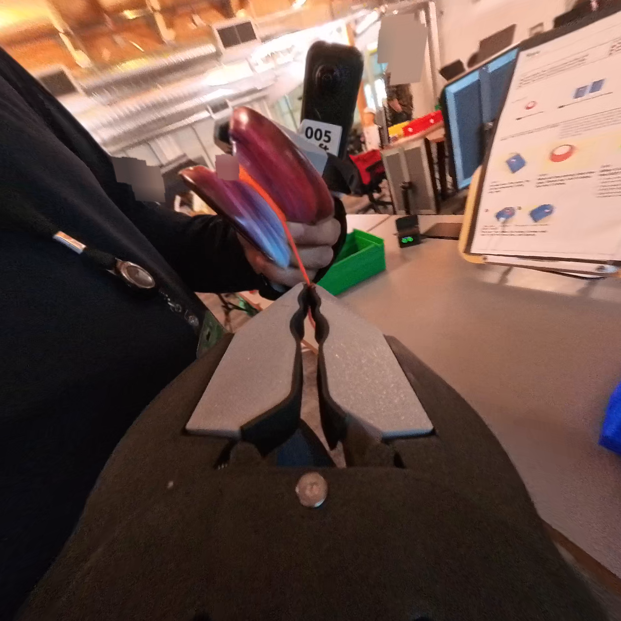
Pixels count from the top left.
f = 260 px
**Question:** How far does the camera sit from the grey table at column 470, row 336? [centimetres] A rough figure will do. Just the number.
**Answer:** 52

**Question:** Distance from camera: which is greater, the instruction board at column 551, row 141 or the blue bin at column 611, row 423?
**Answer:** instruction board

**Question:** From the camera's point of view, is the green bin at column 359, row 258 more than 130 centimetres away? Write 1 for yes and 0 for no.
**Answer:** 0

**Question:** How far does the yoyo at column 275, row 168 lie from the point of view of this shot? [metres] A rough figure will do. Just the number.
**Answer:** 0.09

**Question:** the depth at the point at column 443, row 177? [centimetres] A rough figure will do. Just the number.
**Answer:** 298

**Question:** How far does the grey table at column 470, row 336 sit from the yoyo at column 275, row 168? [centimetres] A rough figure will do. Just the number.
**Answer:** 55

